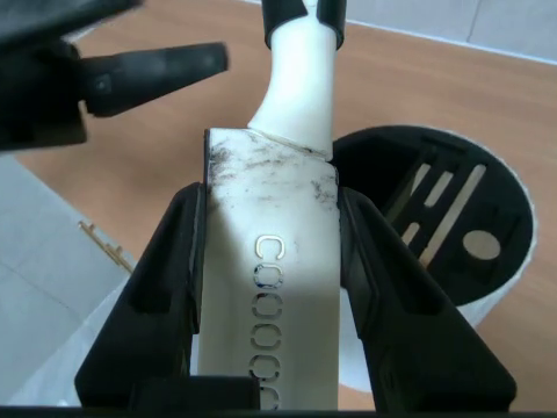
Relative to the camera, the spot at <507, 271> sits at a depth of 222 mm.
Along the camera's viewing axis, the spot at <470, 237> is 236 mm out.
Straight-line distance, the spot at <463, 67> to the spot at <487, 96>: 81 mm.
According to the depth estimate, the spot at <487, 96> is 596 mm from the camera.
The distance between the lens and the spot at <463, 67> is 647 mm.
